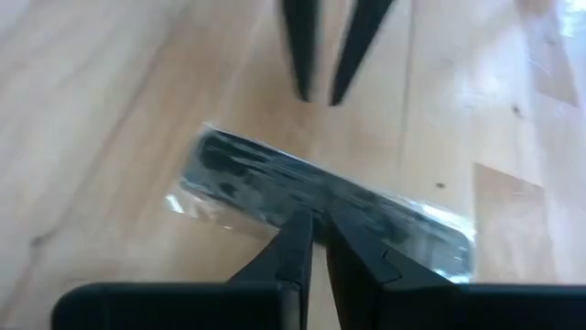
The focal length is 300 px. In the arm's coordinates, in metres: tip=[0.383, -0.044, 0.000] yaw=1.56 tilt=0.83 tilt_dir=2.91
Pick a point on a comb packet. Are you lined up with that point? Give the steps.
Comb packet: at (274, 206)
Going straight down, the gripper lands at: (312, 227)
Offset right in the picture ≈ -0.016 m
Offset up in the picture ≈ 0.008 m
Picture right, in the arm's axes = (cos(yaw), sin(yaw)) = (cos(1.56), sin(1.56)) = (0.011, 1.000)
Picture up, in the arm's axes = (-sin(yaw), cos(yaw)) = (-1.000, 0.011)
Move = offset right × picture right + offset up × picture up = -0.016 × (0.011, 1.000) + 0.008 × (-1.000, 0.011) = (-0.008, -0.016) m
Goal = tip + move = (0.383, -0.044) + (-0.008, -0.016) = (0.375, -0.060) m
Distance to move = √((-0.008)² + (-0.016)²) = 0.018 m
Lined up (within 0.02 m)? 0.018 < 0.02, so yes
